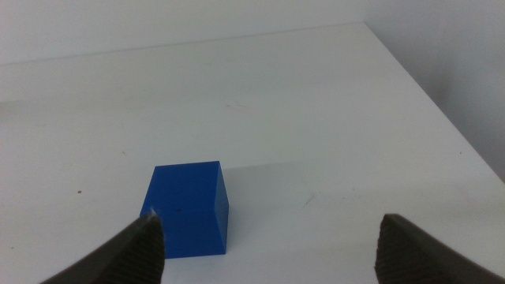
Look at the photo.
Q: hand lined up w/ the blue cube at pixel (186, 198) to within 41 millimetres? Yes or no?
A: no
